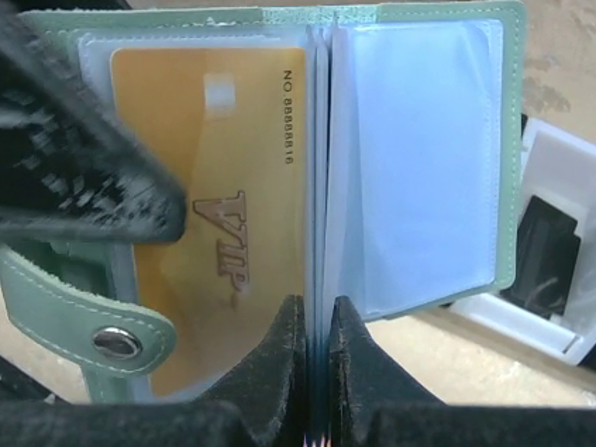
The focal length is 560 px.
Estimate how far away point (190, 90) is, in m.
0.126
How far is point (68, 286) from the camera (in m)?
0.125
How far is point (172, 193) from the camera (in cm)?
12.0
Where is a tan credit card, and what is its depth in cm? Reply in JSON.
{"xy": [219, 112], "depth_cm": 12.9}
